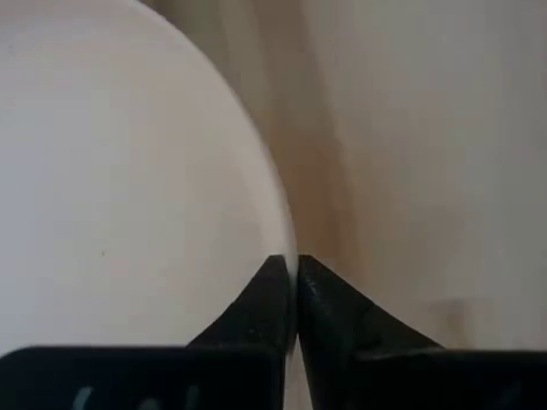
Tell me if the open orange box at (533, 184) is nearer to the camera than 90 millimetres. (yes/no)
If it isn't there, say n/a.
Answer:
n/a
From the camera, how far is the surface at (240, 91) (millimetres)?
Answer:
200 millimetres.
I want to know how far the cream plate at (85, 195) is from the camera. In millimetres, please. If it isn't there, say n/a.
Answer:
140 millimetres.
